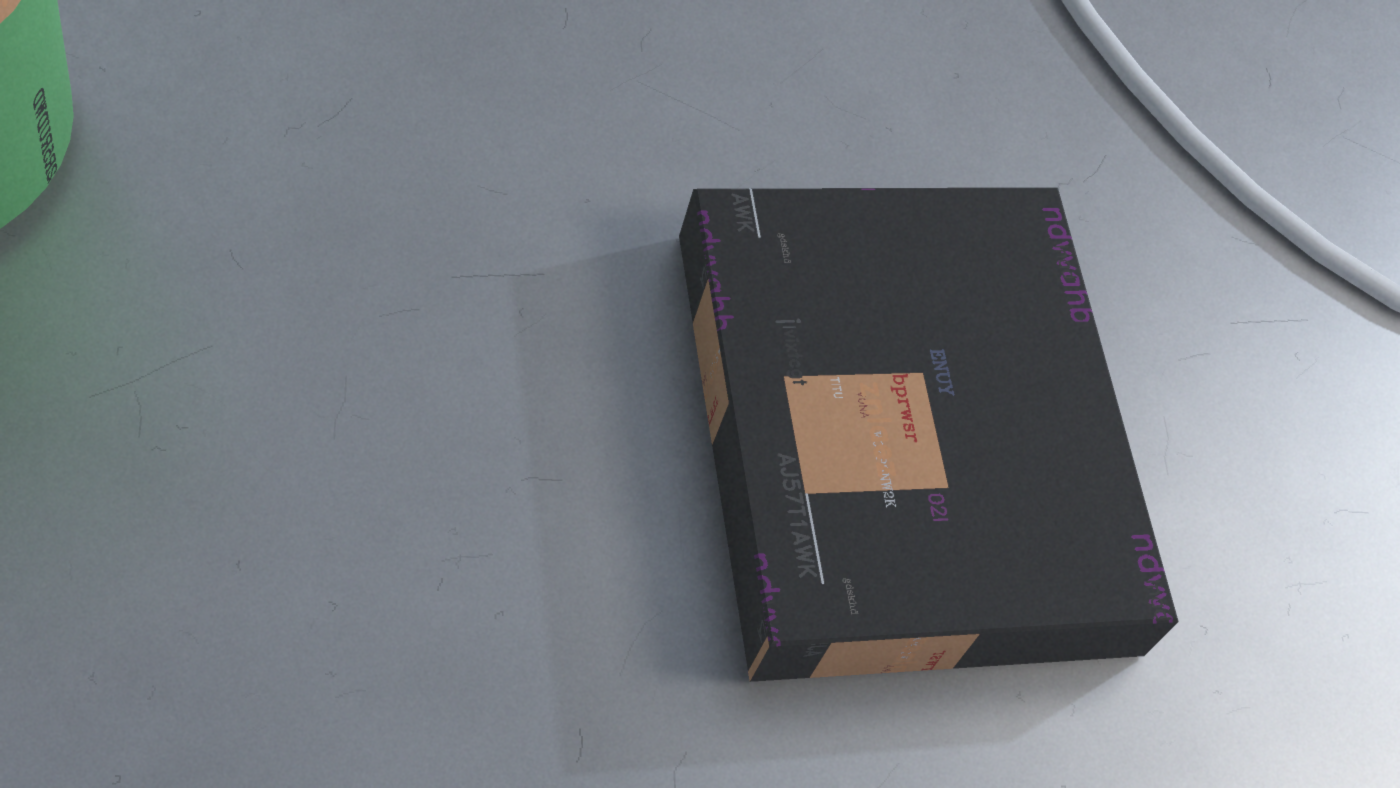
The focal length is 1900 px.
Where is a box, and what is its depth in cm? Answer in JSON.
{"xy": [915, 433], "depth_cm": 43.7}
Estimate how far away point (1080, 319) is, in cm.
46.2
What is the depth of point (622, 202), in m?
0.482
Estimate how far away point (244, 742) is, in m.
0.395
